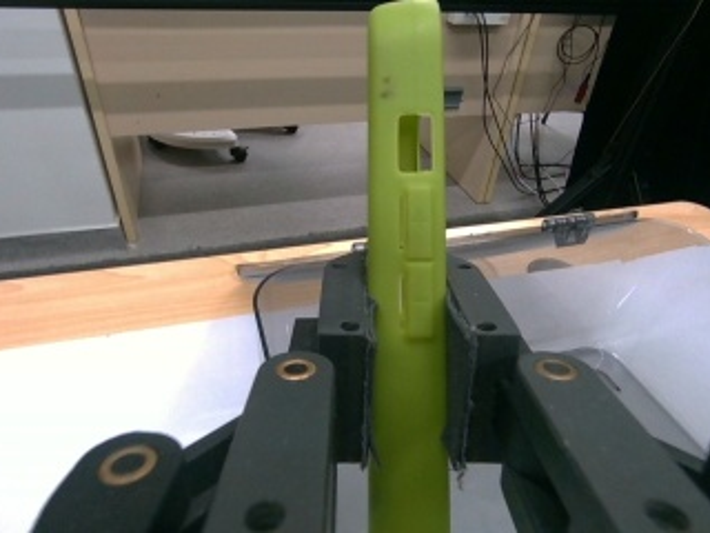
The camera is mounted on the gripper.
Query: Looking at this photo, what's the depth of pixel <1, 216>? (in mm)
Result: 1246 millimeters.
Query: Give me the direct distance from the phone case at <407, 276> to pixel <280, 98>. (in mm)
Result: 1314 millimeters.
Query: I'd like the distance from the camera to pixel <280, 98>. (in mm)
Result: 1304 millimeters.
